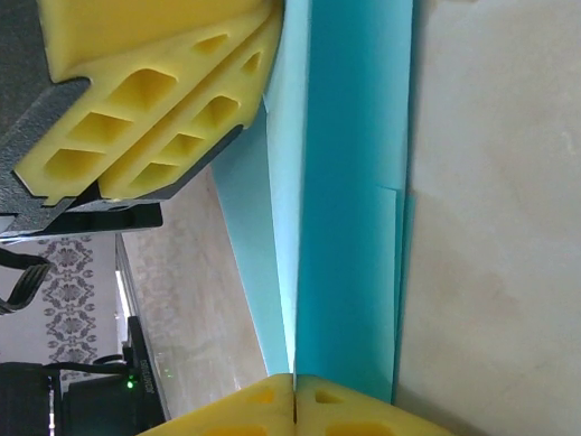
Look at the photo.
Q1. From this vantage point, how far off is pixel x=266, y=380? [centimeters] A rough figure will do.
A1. The camera is 9 cm from pixel x=266, y=380.

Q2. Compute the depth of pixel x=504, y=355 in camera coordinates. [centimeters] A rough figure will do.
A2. Somewhere near 6 cm.

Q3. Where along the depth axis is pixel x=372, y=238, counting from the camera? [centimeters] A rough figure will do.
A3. Somewhere near 9 cm.

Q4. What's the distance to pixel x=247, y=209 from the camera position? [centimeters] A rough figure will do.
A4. Its depth is about 13 cm.

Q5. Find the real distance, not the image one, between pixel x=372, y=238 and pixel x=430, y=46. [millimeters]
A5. 35 mm or so.

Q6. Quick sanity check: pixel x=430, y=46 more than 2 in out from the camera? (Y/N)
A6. Y

